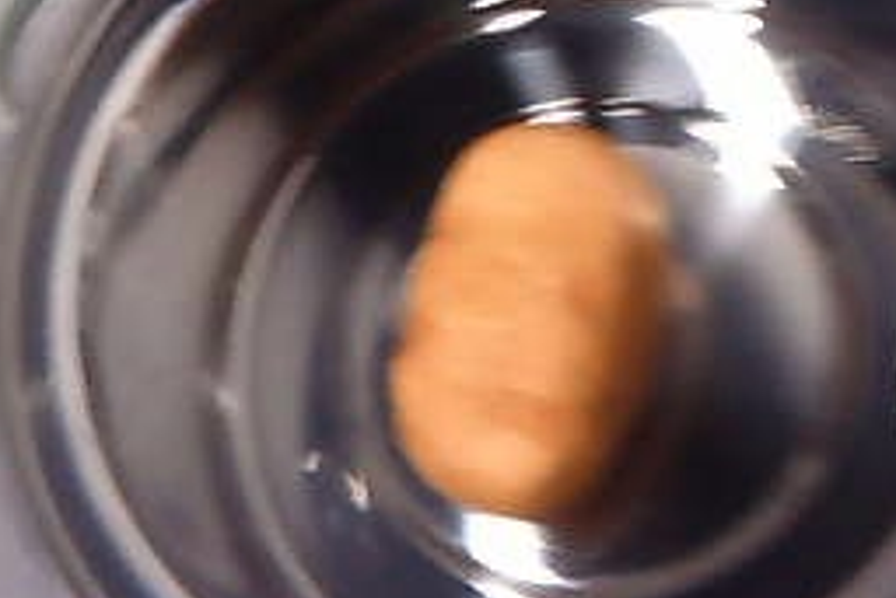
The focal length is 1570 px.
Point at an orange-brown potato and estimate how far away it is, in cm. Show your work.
Location: (533, 316)
Opposite edges: (475, 509), (597, 129)
Apparent size = √((597 − 475)² + (509 − 129)²) = 399 px
Physical size ≈ 9.0 cm
Depth = focal length × physical size ÷ apparent size = 1570 × 9.0 ÷ 399 = 35.4 cm
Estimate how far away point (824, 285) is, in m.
0.399
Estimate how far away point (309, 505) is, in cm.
39.7
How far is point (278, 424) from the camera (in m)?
0.409
